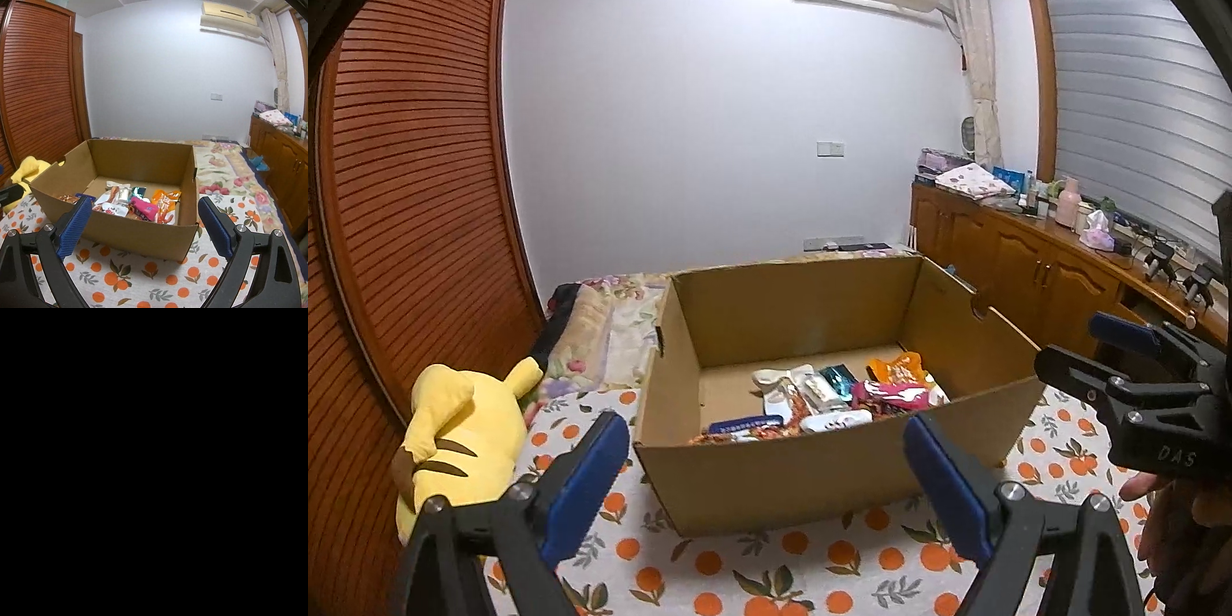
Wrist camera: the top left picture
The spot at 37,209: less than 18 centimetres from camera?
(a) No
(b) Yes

(a) No

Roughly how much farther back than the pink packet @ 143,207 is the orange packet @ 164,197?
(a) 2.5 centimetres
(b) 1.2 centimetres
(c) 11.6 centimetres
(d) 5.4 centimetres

(d) 5.4 centimetres

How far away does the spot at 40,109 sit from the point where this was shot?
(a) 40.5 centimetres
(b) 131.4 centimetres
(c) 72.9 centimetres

(c) 72.9 centimetres

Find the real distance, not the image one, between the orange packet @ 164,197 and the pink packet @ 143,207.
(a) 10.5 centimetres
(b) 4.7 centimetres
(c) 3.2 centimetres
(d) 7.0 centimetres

(d) 7.0 centimetres

